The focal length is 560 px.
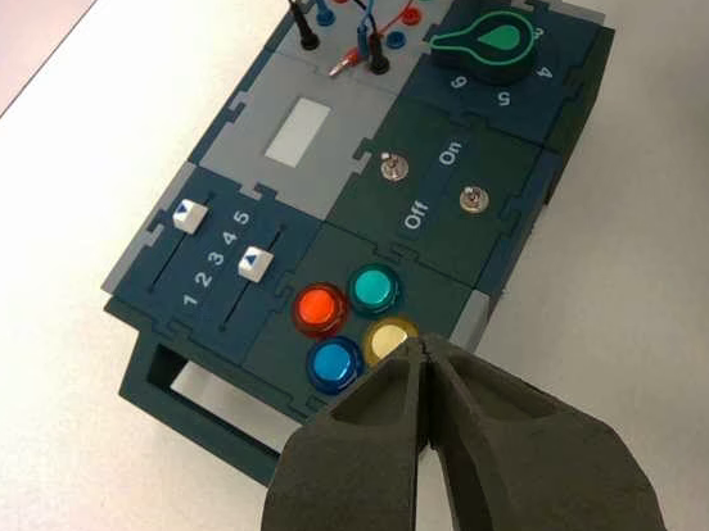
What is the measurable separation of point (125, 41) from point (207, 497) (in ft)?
1.393

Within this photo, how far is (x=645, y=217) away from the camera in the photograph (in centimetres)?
39.3

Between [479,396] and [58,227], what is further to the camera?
[58,227]

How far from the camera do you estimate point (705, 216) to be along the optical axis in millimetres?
385

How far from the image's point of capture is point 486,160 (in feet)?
1.103

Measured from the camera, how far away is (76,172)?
0.503m

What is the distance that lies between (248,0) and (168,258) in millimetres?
307

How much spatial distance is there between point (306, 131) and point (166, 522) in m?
0.283

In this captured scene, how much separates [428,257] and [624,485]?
0.837 feet

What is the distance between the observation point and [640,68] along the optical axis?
0.434 meters

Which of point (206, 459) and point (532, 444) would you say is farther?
point (206, 459)

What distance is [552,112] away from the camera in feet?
1.109

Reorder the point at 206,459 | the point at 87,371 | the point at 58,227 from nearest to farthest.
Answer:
the point at 206,459
the point at 87,371
the point at 58,227

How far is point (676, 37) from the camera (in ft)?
1.433

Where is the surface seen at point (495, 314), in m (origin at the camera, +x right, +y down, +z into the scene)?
(0.100, 0.035, 0.390)

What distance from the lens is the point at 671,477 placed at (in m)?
0.336

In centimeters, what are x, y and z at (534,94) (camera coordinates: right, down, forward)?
(11.4, -10.9, 34.5)

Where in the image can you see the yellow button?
[389,336]
